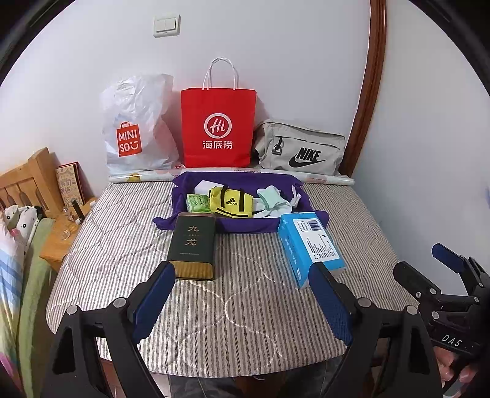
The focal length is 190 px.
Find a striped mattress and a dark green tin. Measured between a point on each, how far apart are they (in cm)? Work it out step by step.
Striped mattress: pixel (245, 300), depth ≈ 30.9 cm
Dark green tin: pixel (193, 245), depth ≈ 31.2 cm
Difference in the image plane ≈ 13.4 cm
Depth difference = 31.2 - 30.9 = 0.3 cm
Total distance = √(difference in the image plane² + depth difference²) = √(13.4² + 0.3²) = 13.4 cm
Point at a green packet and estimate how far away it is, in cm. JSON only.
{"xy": [197, 203], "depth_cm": 41.7}
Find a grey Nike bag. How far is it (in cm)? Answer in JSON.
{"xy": [302, 150], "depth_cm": 59.3}
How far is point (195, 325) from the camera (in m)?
0.264
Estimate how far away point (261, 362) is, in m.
0.226
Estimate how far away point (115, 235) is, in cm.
37.9
